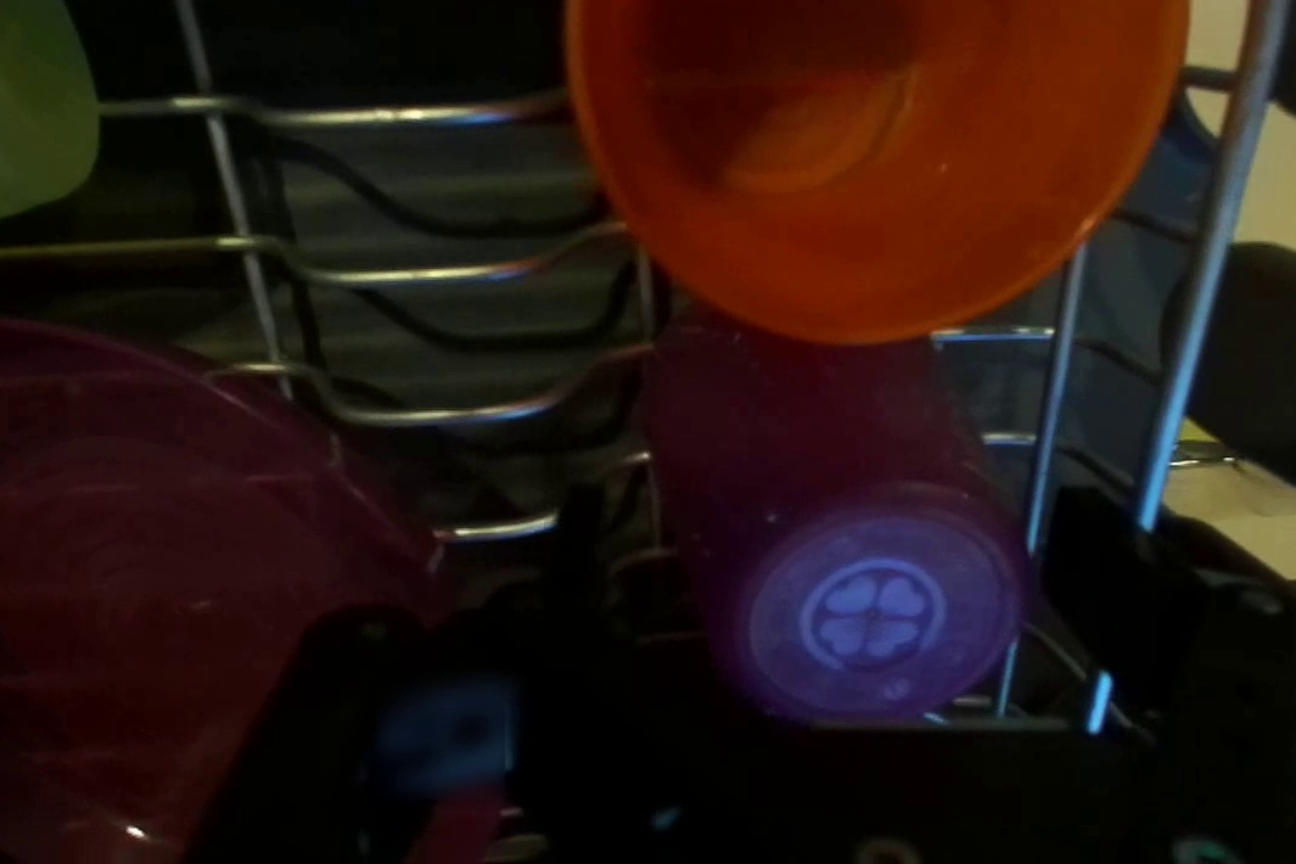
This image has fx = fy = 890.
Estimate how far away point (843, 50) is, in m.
0.18
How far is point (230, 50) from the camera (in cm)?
19.2
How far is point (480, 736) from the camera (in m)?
0.12
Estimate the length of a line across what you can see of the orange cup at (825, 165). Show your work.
Real size ≈ 6.9 cm
Endpoints: (596, 165), (1138, 165)
Apparent size = 1138 - 596 = 542 px
